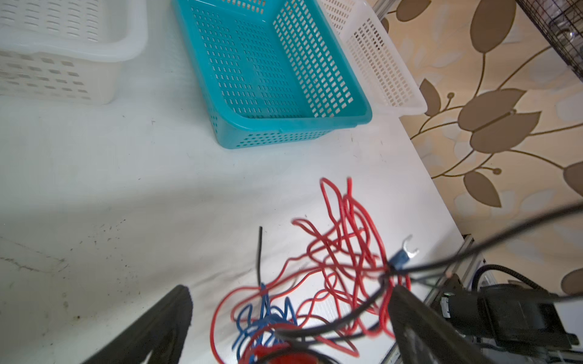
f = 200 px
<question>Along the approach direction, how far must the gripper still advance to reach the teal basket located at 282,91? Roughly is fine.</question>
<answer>36 cm</answer>
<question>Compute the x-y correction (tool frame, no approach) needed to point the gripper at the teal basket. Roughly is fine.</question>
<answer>left by 2 cm / up by 6 cm</answer>
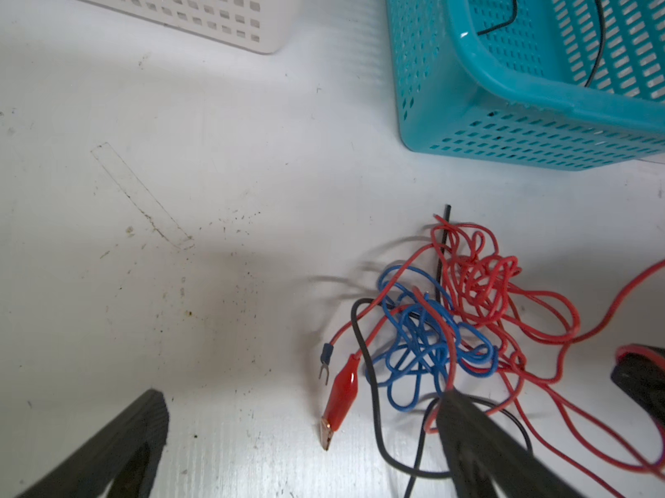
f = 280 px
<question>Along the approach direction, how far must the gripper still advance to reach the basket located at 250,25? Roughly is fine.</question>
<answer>18 cm</answer>
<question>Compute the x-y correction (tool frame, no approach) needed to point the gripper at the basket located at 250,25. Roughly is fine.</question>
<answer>left by 4 cm / up by 13 cm</answer>
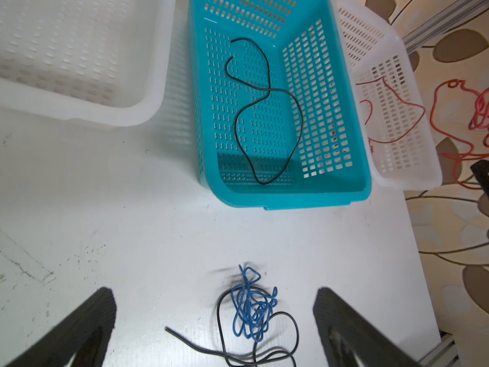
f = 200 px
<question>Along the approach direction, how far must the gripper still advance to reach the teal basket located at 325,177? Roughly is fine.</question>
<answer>24 cm</answer>
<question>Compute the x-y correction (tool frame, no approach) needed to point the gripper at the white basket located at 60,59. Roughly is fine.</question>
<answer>left by 18 cm / up by 10 cm</answer>
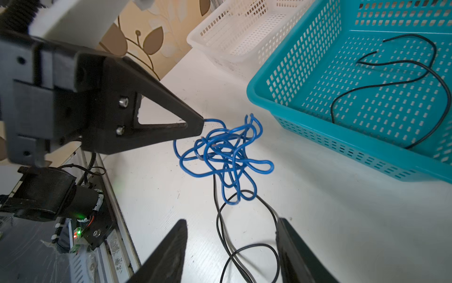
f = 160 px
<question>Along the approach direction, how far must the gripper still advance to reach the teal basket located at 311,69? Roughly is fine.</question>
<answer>30 cm</answer>
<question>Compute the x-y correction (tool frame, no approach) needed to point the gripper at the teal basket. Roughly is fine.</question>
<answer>right by 17 cm / up by 6 cm</answer>
